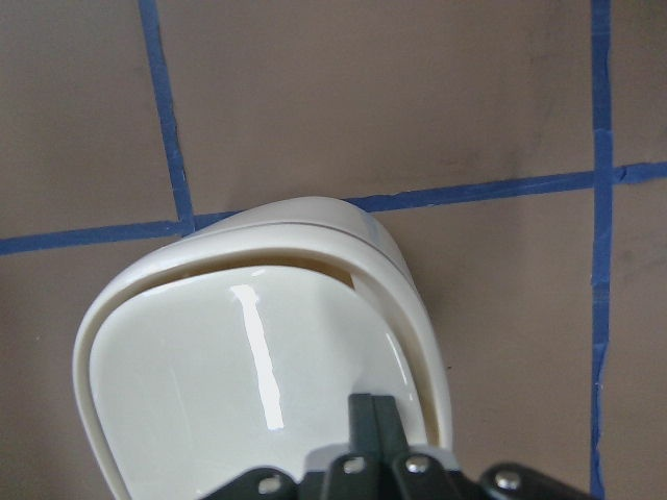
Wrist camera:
Of the surface at 142,401 and the surface at 561,64, which is a longer way from the camera? the surface at 561,64
Which lies at a shorter distance from the camera: the surface at 77,168 or the surface at 350,272? the surface at 350,272
Where along the depth axis is the surface at 94,366, counting from the camera? 162 mm
How far off is the surface at 251,421 from whoever took this picture? 164 mm
I'd like the distance from the camera to the surface at 25,42. 268 mm
